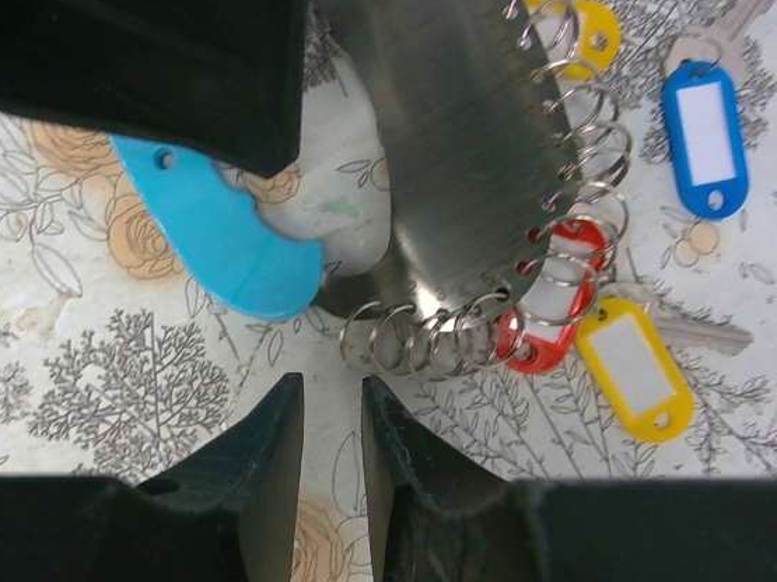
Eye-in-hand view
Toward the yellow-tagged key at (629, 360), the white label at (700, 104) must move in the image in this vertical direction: down.
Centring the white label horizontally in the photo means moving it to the left.
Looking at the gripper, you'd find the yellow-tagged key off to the right in this shot.
